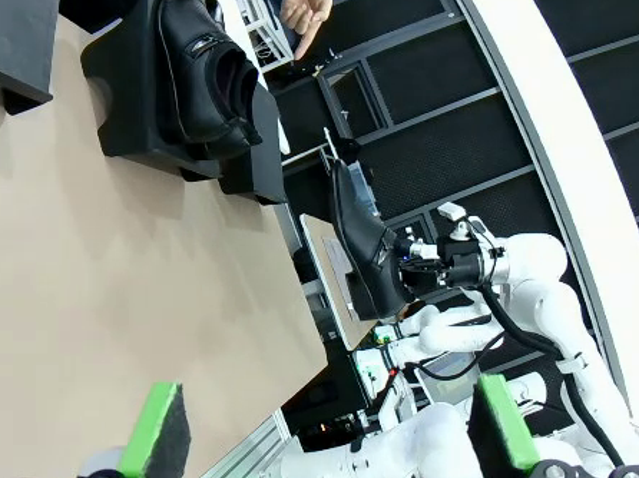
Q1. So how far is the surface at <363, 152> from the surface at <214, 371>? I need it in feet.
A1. Looks like 15.2 feet.

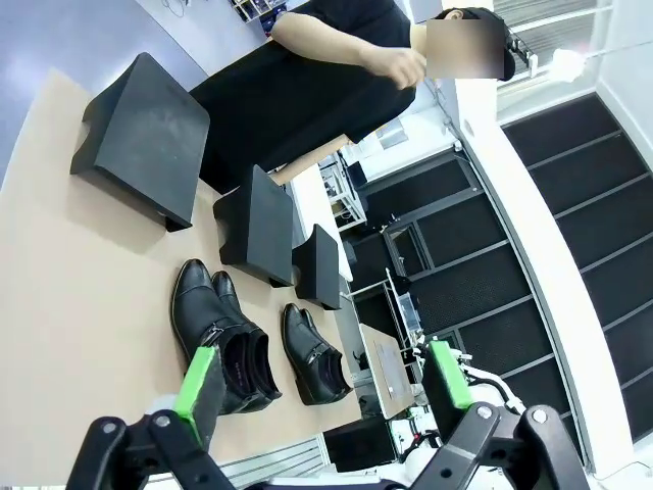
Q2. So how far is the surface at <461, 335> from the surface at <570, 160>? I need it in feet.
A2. Looks like 9.8 feet.

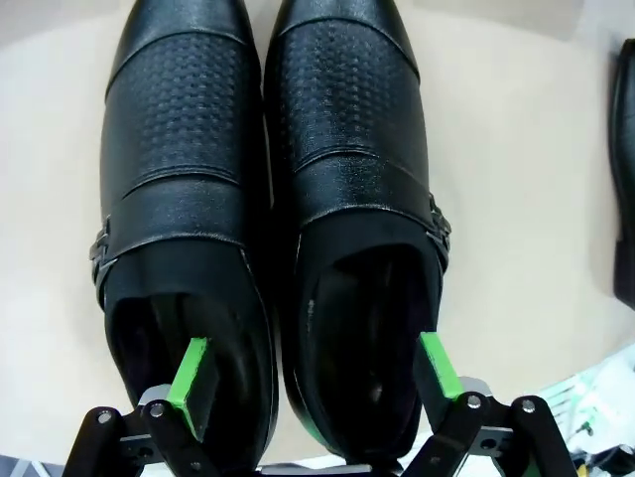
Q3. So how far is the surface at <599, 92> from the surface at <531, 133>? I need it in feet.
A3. Looks like 0.4 feet.

